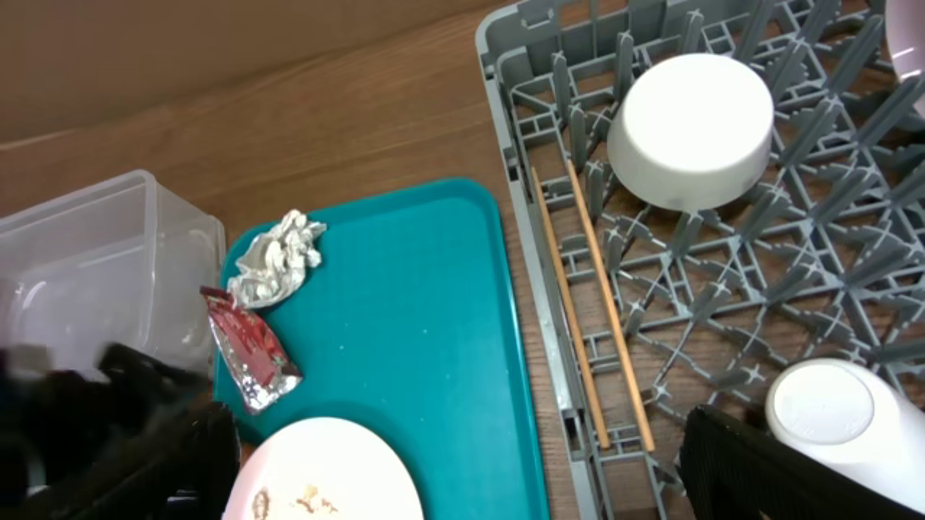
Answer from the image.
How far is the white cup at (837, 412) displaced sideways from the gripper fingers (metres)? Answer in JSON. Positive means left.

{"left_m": -0.190}

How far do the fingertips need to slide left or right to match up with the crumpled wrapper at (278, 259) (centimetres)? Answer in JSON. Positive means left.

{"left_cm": 18.0}

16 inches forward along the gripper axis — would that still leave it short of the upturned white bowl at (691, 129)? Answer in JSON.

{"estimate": false}

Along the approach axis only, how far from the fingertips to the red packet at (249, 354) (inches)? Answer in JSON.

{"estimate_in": 11.3}

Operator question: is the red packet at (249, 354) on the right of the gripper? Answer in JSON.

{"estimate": false}

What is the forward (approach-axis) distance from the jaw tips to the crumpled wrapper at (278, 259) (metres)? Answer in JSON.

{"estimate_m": 0.347}

